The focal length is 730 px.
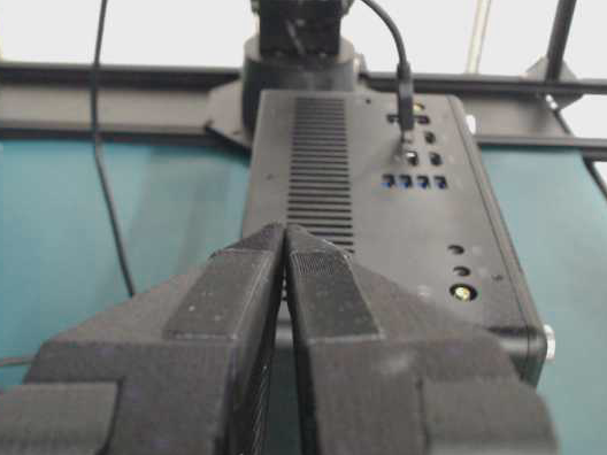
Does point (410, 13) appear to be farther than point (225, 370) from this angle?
Yes

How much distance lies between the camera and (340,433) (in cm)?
5.8

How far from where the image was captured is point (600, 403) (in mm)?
478

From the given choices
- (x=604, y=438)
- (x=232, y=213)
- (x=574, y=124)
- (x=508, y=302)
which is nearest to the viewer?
(x=508, y=302)

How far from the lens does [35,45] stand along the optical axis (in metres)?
1.04

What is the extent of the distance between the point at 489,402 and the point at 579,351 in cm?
49.9

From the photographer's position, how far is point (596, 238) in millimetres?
638

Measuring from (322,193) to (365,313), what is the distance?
281mm

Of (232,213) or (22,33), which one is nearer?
(232,213)

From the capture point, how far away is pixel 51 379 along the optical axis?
0.06 metres

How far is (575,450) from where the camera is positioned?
44.5 cm

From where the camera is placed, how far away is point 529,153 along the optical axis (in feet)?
2.52

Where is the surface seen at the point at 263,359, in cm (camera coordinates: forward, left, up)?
(10.7, 0.6, -1.9)

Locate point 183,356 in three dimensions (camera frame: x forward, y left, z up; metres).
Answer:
(0.067, 0.011, -0.012)

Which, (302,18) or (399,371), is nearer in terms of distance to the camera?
(399,371)

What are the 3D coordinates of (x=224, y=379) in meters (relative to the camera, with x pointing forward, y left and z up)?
(0.065, 0.007, -0.013)

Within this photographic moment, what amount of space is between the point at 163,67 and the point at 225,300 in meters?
0.83

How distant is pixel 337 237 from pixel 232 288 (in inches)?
9.37

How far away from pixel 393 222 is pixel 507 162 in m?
0.45

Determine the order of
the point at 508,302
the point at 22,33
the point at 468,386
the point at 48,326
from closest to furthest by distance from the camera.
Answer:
1. the point at 468,386
2. the point at 508,302
3. the point at 48,326
4. the point at 22,33

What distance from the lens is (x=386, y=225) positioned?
0.33 meters

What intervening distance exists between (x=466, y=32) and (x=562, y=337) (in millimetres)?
649

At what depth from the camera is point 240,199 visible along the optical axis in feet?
2.18
